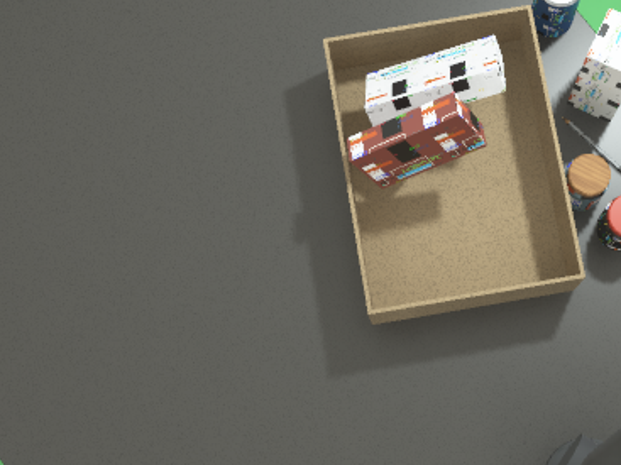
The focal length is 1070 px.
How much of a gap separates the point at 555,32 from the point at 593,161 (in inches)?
9.31

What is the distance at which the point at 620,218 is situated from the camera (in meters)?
1.465

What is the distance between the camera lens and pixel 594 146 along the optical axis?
1580 millimetres

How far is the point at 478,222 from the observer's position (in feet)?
5.180

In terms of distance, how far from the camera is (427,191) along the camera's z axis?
5.237 ft

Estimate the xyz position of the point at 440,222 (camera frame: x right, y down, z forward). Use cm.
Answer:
(19.3, -1.5, 158.5)

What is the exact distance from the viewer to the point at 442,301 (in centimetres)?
144.4

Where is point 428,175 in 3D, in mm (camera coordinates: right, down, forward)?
(177, -86, 1601)

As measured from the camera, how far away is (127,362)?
159.4 cm

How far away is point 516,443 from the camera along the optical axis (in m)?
1.511

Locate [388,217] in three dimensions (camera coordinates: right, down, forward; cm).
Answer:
(11.6, -2.3, 159.5)

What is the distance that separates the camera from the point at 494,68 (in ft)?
4.679

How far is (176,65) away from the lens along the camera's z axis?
5.511ft
